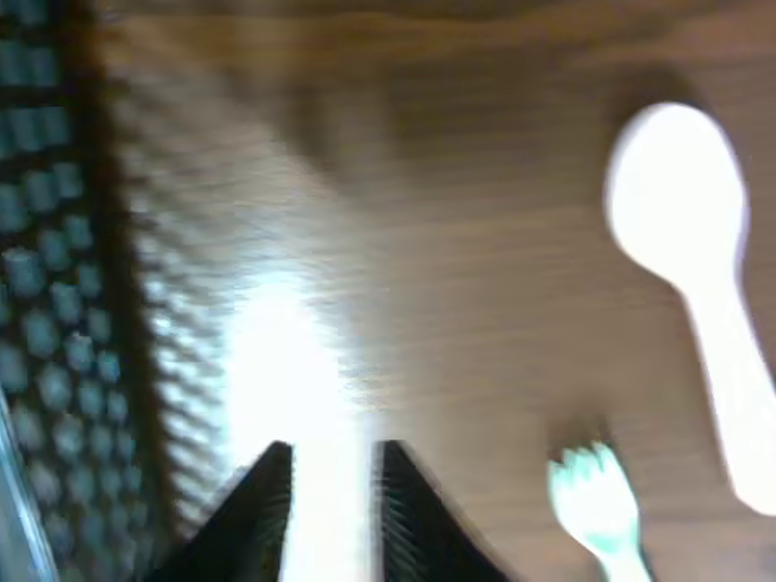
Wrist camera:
(1) How far is the nearby fork from the end effector fingertips? Tell me briefly.
Solution: The gap is 5.5in.
(2) Measure the sideways offset of the white spoon from the jaws. Tell me briefly.
Solution: It's 4.4in right.
(3) In gripper-forward terms, how far away is the white spoon from the tips? Tell me briefly.
Solution: Still 2.9in.
